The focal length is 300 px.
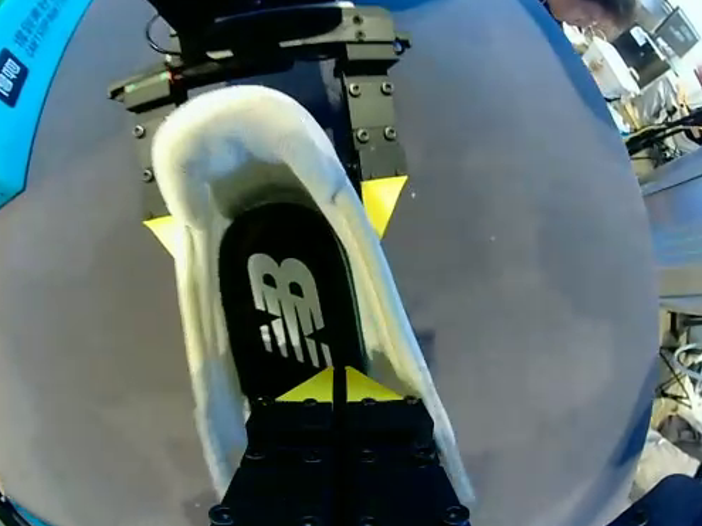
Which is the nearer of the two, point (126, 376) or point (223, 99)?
point (223, 99)

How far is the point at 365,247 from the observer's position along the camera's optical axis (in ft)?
0.289

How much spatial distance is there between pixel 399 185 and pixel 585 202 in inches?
8.00

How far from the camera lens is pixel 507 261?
18.6 centimetres

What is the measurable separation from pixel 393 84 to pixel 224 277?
0.176 m

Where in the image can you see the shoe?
[196, 332]

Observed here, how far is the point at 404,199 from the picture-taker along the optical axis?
0.596ft

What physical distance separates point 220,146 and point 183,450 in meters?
0.197

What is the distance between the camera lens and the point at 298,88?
182 millimetres

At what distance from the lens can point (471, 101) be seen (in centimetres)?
19.6

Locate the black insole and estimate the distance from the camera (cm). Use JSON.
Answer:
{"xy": [280, 312], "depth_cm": 12.1}

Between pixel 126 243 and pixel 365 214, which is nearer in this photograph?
pixel 365 214

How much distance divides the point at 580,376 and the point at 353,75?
0.897 ft

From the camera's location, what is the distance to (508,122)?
0.198 metres

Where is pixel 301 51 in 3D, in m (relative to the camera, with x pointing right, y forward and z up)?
(-0.019, 0.096, 0.083)

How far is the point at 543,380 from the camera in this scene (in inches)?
7.16

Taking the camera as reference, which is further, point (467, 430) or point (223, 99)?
point (467, 430)

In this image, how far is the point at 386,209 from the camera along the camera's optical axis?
0.410 feet

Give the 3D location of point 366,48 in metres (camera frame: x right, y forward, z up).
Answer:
(0.007, 0.097, 0.085)
